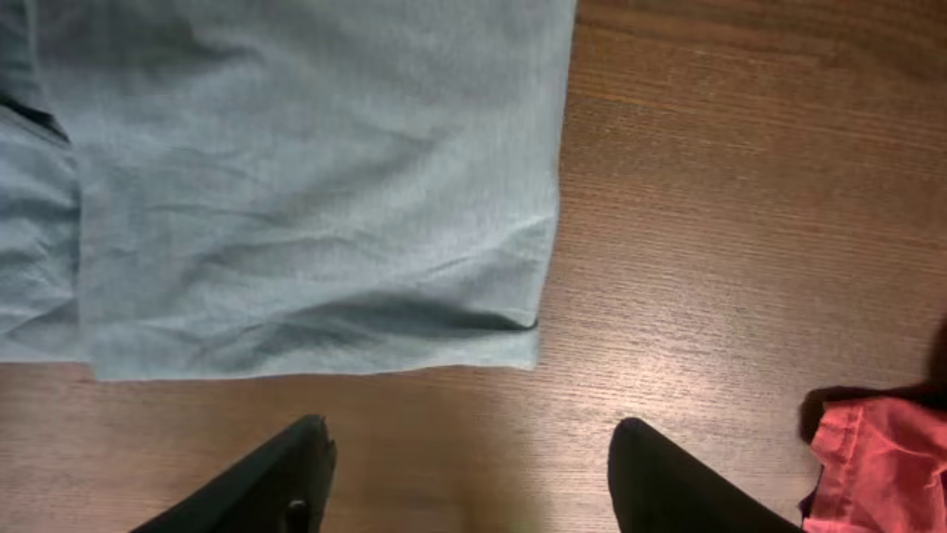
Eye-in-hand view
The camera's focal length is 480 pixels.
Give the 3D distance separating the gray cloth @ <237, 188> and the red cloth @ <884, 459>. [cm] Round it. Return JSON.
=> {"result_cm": 35}
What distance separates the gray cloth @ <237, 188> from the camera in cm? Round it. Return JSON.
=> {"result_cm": 22}
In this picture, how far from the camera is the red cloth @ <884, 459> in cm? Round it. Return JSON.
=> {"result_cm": 25}
